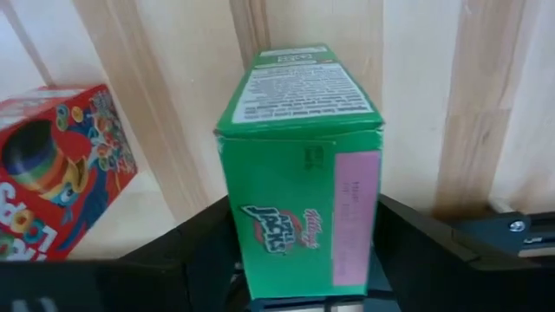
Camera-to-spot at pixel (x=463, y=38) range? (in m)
0.170 metres.
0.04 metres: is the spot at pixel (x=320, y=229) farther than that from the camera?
Yes.
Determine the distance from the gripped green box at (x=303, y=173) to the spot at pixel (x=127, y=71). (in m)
0.164 metres.
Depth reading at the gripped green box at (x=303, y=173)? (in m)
0.077 metres.
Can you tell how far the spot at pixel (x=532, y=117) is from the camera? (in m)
0.196 metres.
